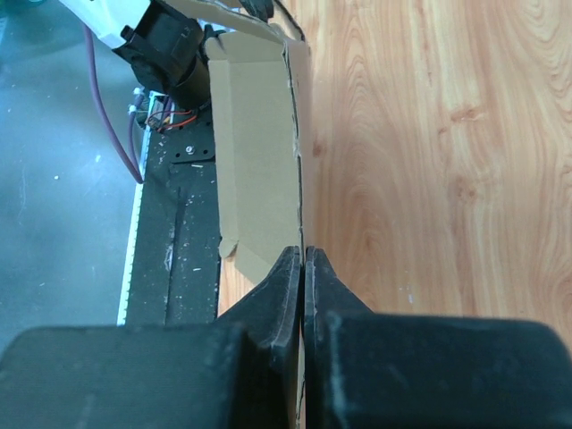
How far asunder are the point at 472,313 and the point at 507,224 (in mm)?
95

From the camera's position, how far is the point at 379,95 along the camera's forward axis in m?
0.452

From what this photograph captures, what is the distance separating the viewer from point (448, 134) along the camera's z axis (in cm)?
41.3

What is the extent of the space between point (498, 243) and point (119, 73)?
56.7 cm

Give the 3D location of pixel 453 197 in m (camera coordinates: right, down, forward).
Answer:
(0.176, -0.017, 0.393)

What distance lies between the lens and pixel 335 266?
1.352 feet

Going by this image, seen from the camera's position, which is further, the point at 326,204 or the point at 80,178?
the point at 80,178

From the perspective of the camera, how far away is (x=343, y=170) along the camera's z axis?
0.440 m

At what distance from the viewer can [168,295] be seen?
0.459 metres

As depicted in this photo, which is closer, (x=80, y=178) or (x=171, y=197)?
(x=171, y=197)

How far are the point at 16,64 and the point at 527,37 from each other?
781 mm

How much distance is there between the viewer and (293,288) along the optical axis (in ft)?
0.335

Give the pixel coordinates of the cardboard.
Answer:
(257, 152)

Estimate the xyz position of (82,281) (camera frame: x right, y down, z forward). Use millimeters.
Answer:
(-261, 87, 501)

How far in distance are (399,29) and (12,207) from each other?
0.596 meters

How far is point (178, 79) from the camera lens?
420mm

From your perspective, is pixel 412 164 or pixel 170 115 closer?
pixel 412 164

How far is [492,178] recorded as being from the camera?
0.386 meters
